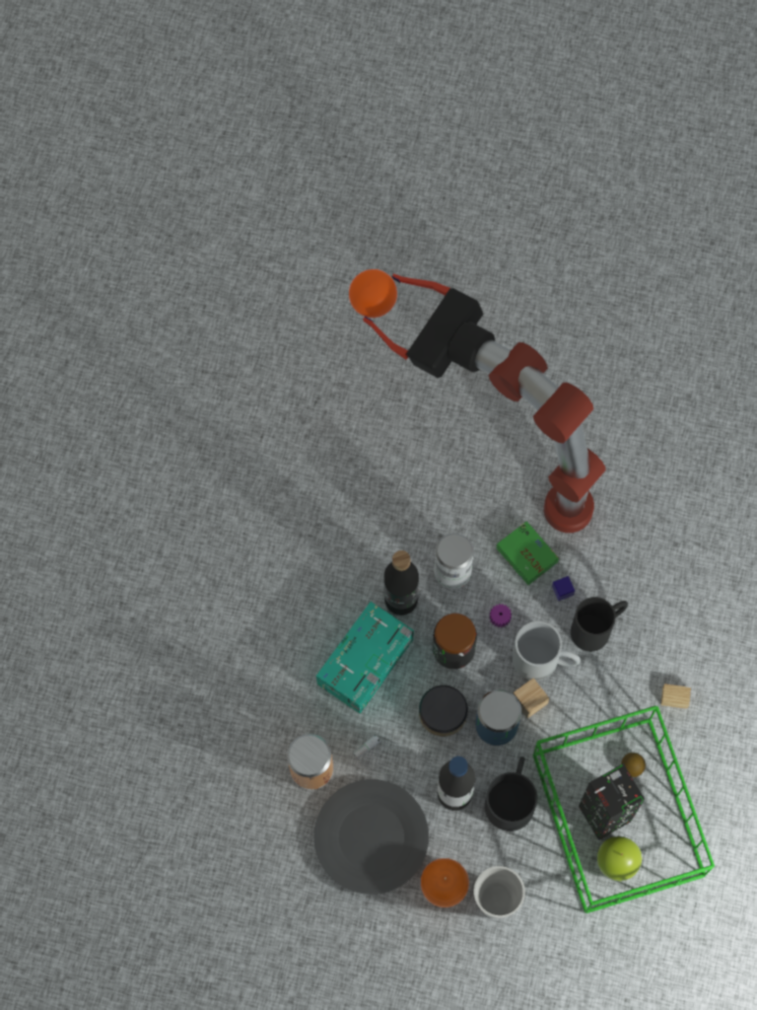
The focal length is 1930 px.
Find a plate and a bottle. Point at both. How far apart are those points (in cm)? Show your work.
Plate: pixel (371, 836), depth ~ 328.1 cm
Bottle: pixel (401, 584), depth ~ 326.9 cm
Gap across the image ~ 43.2 cm
Depth gap = 328.1 - 326.9 = 1.2 cm
Straight-line distance = sqrt(gap across the image**2 + depth gap**2) = sqrt(43.2**2 + 1.2**2) = 43.2 cm
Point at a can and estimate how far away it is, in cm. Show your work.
Position in the image: (498, 717)
Edges: (477, 712), (518, 722)
Size in the image = sqrt((518 - 477)**2 + (722 - 712)**2) = 42 px
Actual size ~ 7.1 cm
Distance from the camera = focal length * actual size / size in the image = 1930 * 7.1 / 42 = 326.3 cm
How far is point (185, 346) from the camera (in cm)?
359.6
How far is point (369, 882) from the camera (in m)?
3.248
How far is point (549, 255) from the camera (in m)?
3.651
